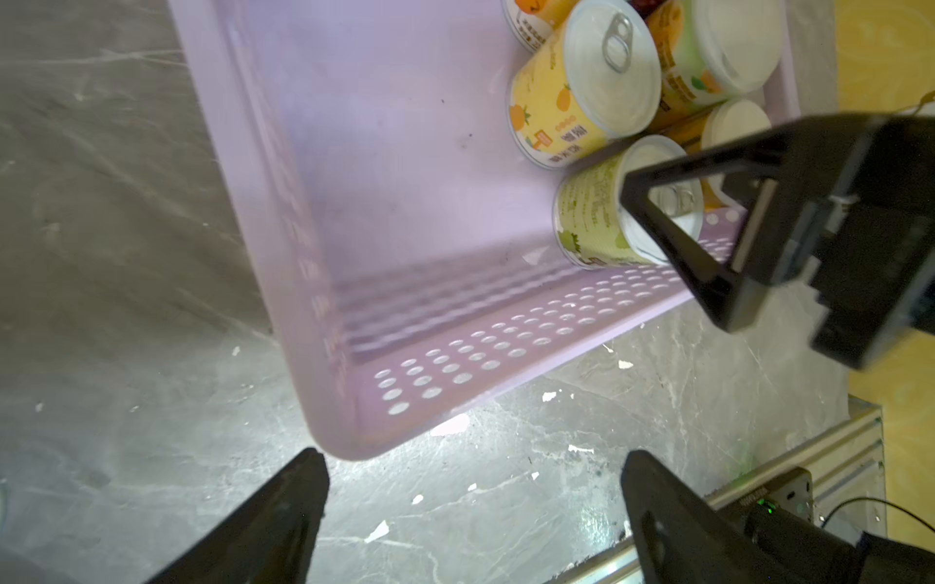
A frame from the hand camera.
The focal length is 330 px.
how far ahead of the gripper tips is the yellow can at (586, 88) along its axis Answer: 14.5cm ahead.
What would it take, sideways and vertically, for the arm to point at the yellow can at (586, 88)? Answer: You'd go 6.4cm to the right and 9.7cm up.
